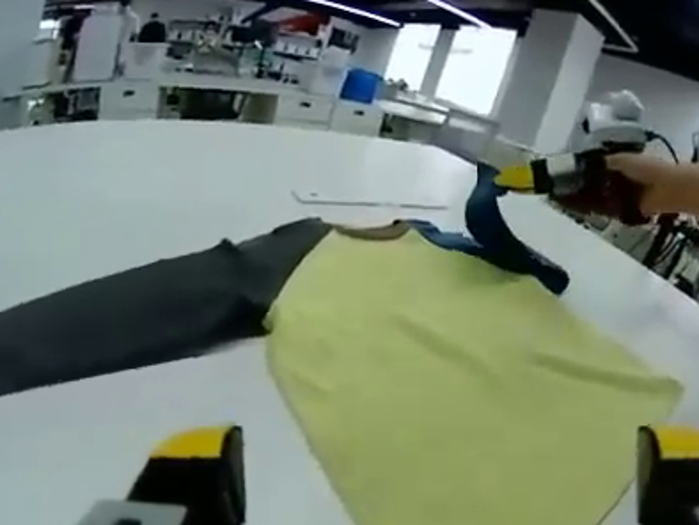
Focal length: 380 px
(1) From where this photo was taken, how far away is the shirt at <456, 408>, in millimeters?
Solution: 249 millimeters
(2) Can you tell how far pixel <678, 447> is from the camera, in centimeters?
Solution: 6.2 centimeters
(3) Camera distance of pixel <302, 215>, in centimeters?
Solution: 51.6 centimeters
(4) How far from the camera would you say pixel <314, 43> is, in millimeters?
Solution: 5741 millimeters
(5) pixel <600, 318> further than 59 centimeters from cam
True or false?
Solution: false
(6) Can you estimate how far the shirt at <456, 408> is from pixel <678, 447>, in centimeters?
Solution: 19.6 centimeters
